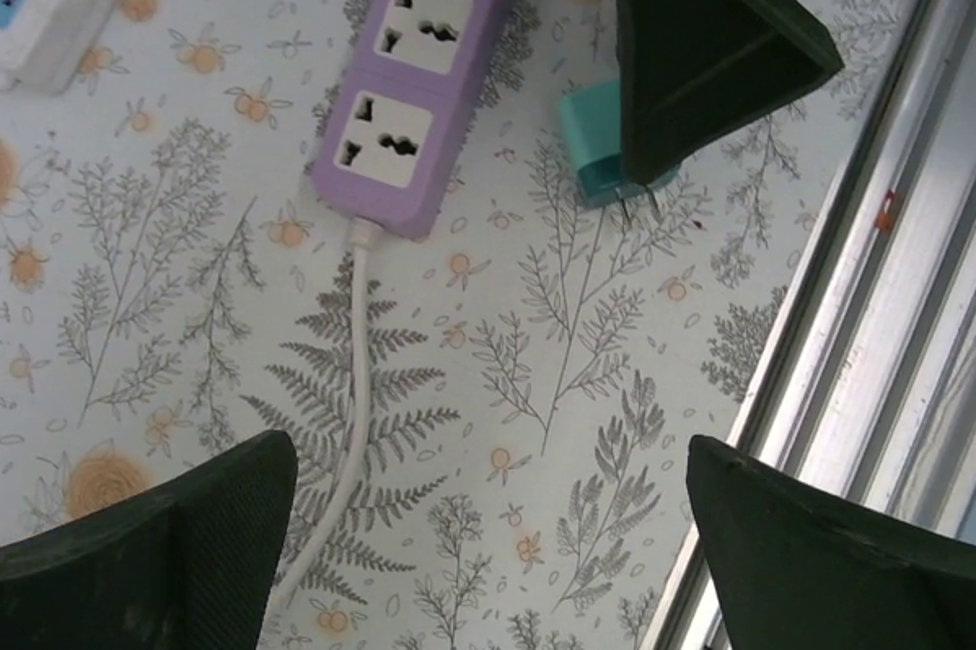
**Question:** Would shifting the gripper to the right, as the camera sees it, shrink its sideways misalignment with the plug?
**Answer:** yes

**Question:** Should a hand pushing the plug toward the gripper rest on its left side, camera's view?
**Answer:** no

